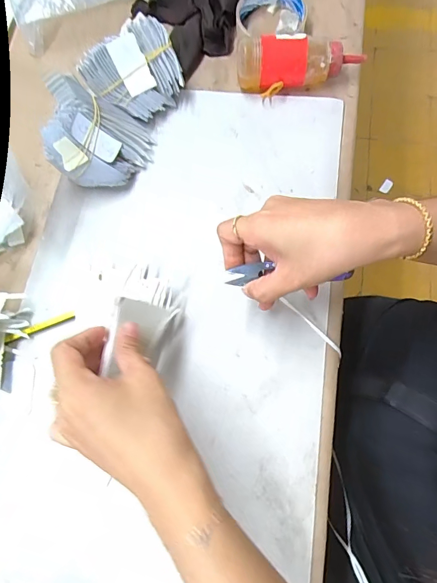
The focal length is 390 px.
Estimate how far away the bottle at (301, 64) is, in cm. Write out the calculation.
Edges: (237, 65), (365, 55)
Actual span ≈ 14.4 cm
Apparent span = √((365 − 237)² + (65 − 55)²) = 128 px
Distance = focal length × actual span ÷ apparent span = 390 × 14.4 ÷ 128 = 43.9 cm
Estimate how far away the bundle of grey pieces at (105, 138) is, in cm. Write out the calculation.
Edges: (46, 86), (152, 158)
Actual span ≈ 13.3 cm
Apparent span = √((152 − 46)² + (158 − 86)²) = 128 px
Distance = focal length × actual span ÷ apparent span = 390 × 13.3 ÷ 128 = 40.5 cm
